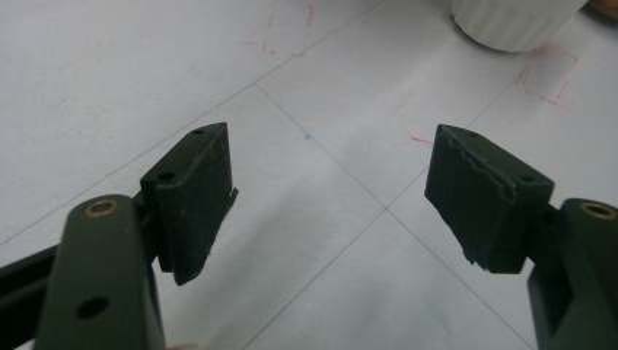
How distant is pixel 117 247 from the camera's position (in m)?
0.06

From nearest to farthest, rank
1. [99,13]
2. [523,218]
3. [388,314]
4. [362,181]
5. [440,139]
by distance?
[523,218]
[440,139]
[388,314]
[362,181]
[99,13]

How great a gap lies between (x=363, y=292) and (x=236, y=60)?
0.13 metres

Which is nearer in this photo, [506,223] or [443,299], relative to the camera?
[506,223]

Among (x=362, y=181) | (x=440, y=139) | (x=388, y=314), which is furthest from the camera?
(x=362, y=181)

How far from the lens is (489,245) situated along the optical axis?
0.08 m

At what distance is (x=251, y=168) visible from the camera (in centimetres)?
14.5

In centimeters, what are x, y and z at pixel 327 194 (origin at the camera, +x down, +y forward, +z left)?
(0.9, 14.2, -0.8)

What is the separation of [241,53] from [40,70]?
10.2cm

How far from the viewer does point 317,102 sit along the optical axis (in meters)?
0.16

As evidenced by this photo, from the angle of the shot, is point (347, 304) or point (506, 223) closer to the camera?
point (506, 223)

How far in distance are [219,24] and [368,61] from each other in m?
0.09

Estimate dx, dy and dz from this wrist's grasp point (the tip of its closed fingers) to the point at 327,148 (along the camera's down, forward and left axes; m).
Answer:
(-0.008, 0.045, -0.004)

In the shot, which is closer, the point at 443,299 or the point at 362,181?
the point at 443,299

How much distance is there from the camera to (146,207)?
0.250 feet

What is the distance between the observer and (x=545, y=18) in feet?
0.51

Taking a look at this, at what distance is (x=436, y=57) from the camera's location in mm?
182

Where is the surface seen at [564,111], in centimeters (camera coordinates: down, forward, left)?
(-3.5, 17.0, -13.8)

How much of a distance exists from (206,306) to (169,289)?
0.02 metres

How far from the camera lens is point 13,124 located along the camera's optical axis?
0.479ft

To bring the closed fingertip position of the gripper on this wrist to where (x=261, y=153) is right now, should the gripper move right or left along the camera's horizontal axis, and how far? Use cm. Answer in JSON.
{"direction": "left", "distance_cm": 2.7}

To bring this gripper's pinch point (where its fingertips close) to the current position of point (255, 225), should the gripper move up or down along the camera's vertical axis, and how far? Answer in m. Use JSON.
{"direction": "down", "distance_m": 0.026}

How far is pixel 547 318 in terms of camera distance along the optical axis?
0.202 ft

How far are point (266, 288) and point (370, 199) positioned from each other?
5.9 cm

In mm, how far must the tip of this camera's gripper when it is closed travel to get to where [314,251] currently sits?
43

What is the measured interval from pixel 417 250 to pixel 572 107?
0.12 metres

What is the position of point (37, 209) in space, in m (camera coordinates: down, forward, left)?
(0.014, 0.130, 0.113)
